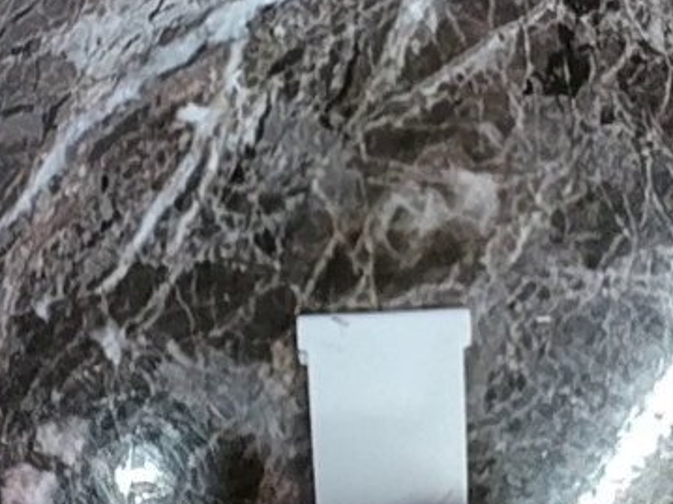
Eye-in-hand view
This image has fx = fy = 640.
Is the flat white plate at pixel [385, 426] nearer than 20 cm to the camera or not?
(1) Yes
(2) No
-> 1
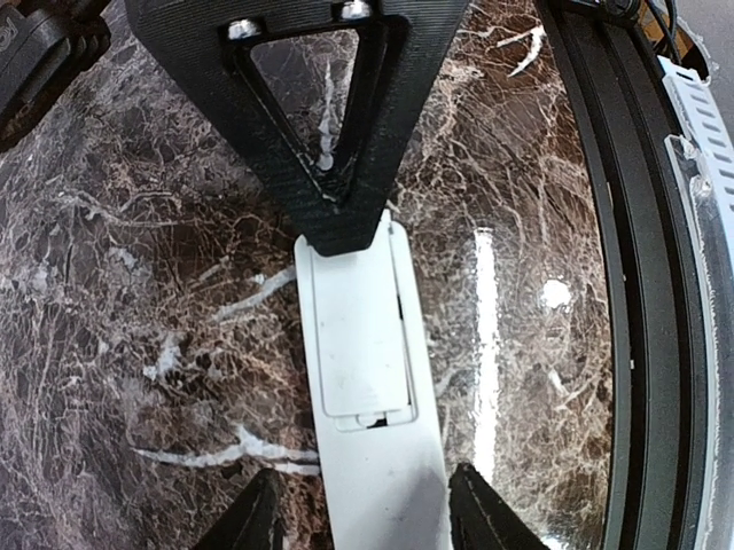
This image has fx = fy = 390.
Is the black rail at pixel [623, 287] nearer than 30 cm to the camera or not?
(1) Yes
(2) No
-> 1
